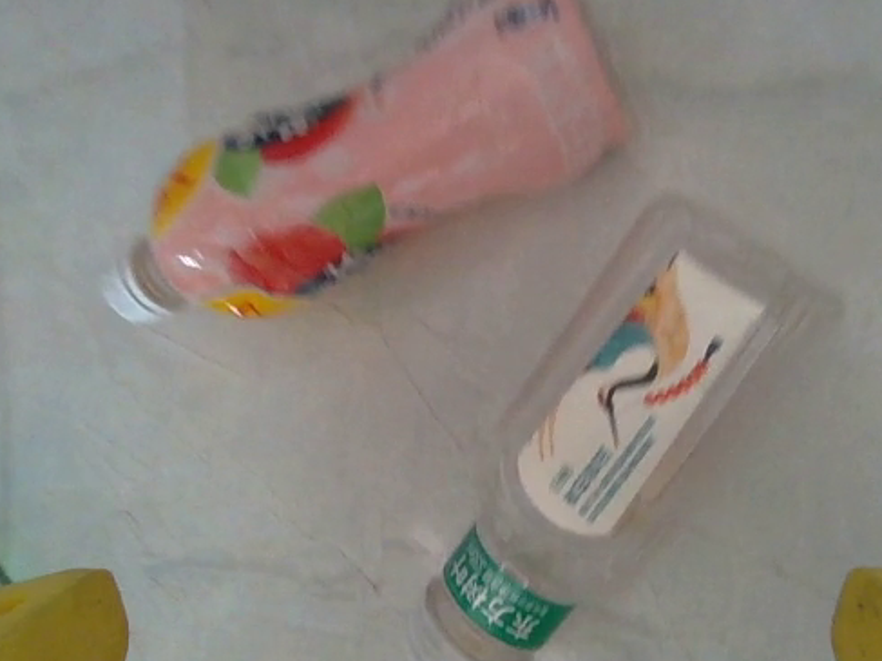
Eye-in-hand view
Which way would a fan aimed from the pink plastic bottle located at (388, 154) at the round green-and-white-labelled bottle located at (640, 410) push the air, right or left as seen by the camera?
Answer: right
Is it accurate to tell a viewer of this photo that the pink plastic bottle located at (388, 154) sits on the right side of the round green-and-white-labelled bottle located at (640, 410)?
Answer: no
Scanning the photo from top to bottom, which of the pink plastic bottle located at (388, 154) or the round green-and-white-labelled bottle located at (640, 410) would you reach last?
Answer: the round green-and-white-labelled bottle
